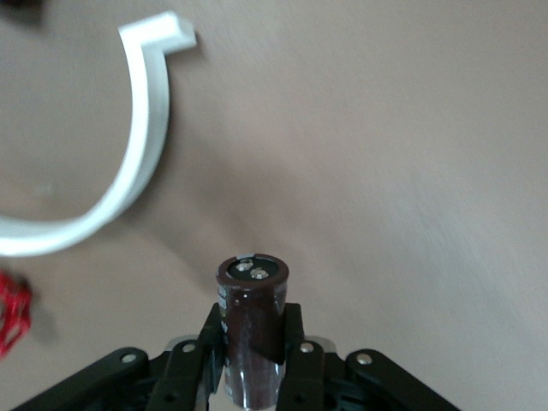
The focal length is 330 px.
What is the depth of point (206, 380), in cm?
11.5
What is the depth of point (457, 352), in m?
0.209
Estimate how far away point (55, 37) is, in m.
0.161
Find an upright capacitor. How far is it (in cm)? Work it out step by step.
Position in the image: (250, 321)
Edge pixels: (224, 332), (282, 332)
Span in pixels = 282 - 224 = 58 px
True span ≈ 2.4 cm
Distance from the camera = focal length × true span / span in pixels = 330 × 2.4 / 58 = 13.7 cm
